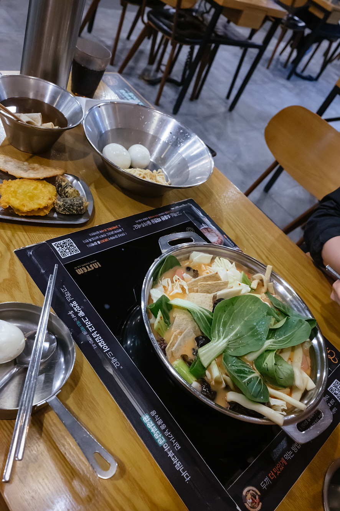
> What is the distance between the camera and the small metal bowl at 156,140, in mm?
744 millimetres from the camera.
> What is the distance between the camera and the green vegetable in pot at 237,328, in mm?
488 millimetres from the camera.
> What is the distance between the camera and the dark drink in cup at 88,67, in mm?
746 millimetres from the camera.
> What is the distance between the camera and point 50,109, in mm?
638 millimetres from the camera.
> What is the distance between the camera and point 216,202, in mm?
755 millimetres from the camera.
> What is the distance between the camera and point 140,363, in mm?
485 millimetres from the camera.
